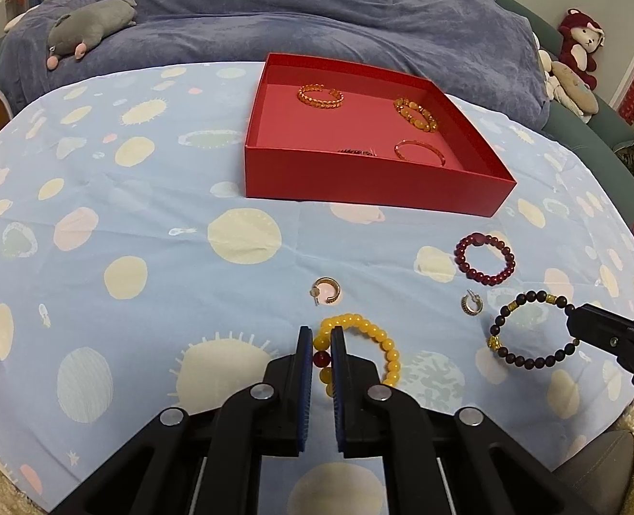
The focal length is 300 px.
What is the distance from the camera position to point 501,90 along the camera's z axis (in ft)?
2.81

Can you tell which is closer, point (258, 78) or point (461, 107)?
point (258, 78)

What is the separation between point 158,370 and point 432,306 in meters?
0.18

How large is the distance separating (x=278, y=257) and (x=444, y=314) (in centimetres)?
12.2

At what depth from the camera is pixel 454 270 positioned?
0.712ft

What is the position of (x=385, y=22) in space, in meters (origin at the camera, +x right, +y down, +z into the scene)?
(0.280, -0.983, 0.925)

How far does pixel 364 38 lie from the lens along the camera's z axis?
0.77 metres

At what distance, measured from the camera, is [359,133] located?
310 mm

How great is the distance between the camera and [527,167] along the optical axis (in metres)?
0.36

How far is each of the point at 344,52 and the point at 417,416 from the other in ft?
3.13

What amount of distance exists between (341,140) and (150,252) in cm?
21.6

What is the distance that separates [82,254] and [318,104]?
30.3 cm

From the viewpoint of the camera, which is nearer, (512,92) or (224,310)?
(224,310)

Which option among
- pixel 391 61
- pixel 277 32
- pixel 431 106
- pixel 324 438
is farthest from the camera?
pixel 391 61

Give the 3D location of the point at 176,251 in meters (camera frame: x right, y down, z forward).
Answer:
(-0.097, -0.004, 0.189)

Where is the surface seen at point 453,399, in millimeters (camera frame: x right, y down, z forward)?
(86, 90, 157)

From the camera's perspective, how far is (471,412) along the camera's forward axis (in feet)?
0.20

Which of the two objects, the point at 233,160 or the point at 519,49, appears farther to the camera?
the point at 519,49

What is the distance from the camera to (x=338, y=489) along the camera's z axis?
0.12m

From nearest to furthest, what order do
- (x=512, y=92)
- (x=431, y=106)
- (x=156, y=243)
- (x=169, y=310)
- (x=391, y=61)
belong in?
(x=169, y=310)
(x=156, y=243)
(x=431, y=106)
(x=391, y=61)
(x=512, y=92)

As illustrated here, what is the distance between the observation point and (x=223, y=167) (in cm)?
24.4

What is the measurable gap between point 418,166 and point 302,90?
22.7 centimetres

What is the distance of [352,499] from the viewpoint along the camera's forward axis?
0.382 ft
